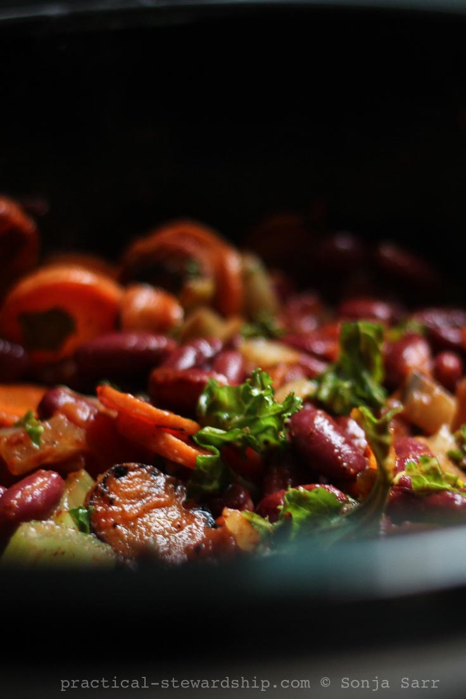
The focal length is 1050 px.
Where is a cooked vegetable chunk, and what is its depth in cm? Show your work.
Pixel: (146, 513)
Endpoints: (94, 487), (202, 543)
Size in pixels = √((202 − 94)² + (543 − 487)²) = 122 px
Real size ≈ 1.9 cm
Distance = focal length × real size ÷ size in pixels = 1050 × 1.9 ÷ 122 = 16.4 cm
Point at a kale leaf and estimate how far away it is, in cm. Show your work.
Pixel: (355, 371)
Endpoints: (340, 415), (370, 323)
Size in pixels = √((370 − 340)² + (415 − 323)²) = 97 px
Real size ≈ 1.8 cm
Distance = focal length × real size ÷ size in pixels = 1050 × 1.8 ÷ 97 = 19.5 cm
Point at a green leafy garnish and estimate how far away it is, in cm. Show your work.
Pixel: (375, 499)
Endpoints: (329, 545), (396, 408)
Size in pixels = √((396 − 329)² + (545 − 408)²) = 153 px
Real size ≈ 2.2 cm
Distance = focal length × real size ÷ size in pixels = 1050 × 2.2 ÷ 153 = 15.1 cm
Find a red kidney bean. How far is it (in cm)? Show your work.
Pixel: (122, 354)
Endpoints: (75, 361), (175, 345)
Size in pixels = √((175 − 75)² + (361 − 345)²) = 101 px
Real size ≈ 1.9 cm
Distance = focal length × real size ÷ size in pixels = 1050 × 1.9 ÷ 101 = 19.8 cm
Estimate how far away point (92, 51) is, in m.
0.226
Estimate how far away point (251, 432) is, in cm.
17.3
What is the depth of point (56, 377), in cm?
21.2
